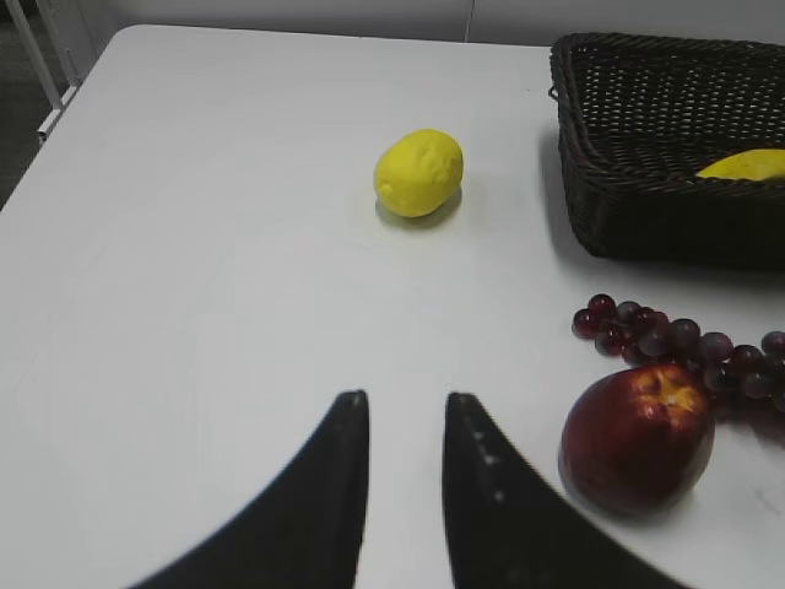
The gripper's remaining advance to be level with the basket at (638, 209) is 11.1 in.
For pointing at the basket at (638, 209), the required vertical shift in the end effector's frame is down.
